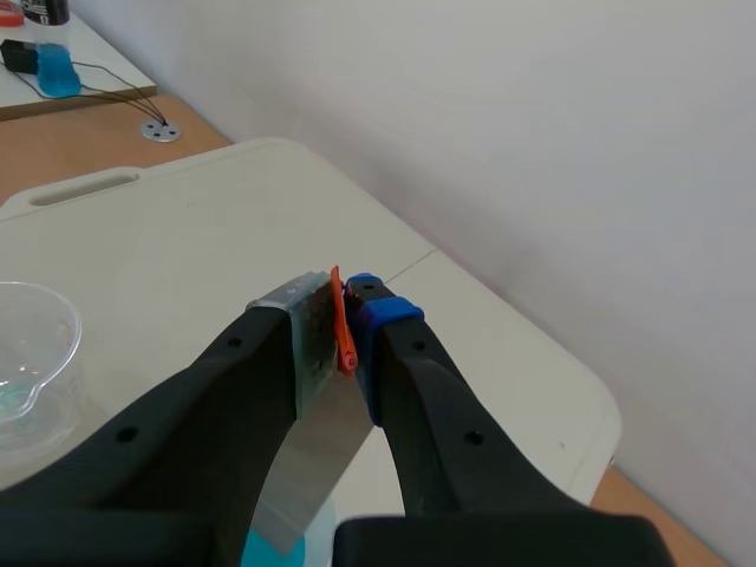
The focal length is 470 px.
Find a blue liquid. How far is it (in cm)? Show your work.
Position in the image: (59, 79)
Edges: (58, 45), (60, 96)
Span in pixels = √((60 − 58)² + (96 − 45)²) = 51 px
Real span ≈ 8.8 cm
Depth = focal length × real span / span in pixels = 470 × 8.8 / 51 = 81.1 cm
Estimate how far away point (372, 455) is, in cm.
36.0
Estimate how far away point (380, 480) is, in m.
0.349
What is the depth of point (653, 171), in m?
0.507
